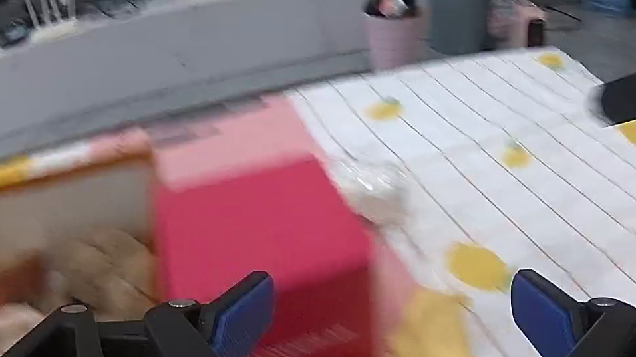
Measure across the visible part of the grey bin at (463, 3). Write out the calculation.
True span ≈ 22.4 cm
Endpoints: (430, 3), (489, 3)
Span in pixels = 489 − 430 = 59 px
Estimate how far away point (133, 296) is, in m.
0.328
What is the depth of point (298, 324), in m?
0.265
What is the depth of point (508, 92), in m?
0.694
